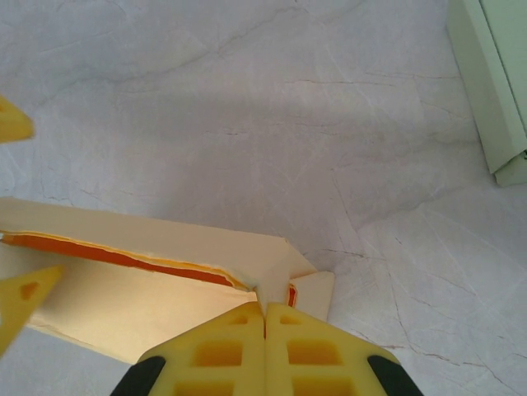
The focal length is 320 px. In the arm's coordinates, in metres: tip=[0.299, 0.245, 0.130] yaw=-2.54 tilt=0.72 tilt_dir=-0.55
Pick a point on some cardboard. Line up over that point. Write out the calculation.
Cardboard: pixel (119, 309)
Spot straight below the gripper: (324, 290)
Error right in the image ≈ -0.068 m
Error up in the image ≈ -0.002 m
Image right, in the arm's axes = (cos(yaw), sin(yaw)) = (cos(-2.54), sin(-2.54)) = (-0.824, -0.566)
Image up, in the arm's axes = (-sin(yaw), cos(yaw)) = (0.566, -0.824)
Move = error right × image right + error up × image up = -0.068 × (-0.824, -0.566) + (-0.002) × (0.566, -0.824) = (0.055, 0.040) m
Goal = tip + move = (0.299, 0.245) + (0.055, 0.040) = (0.354, 0.285) m
Length of the move = √(0.055² + 0.040²) = 0.068 m
Lined up before the move (within 0.02 m)? 0.068 ≥ 0.02, so no
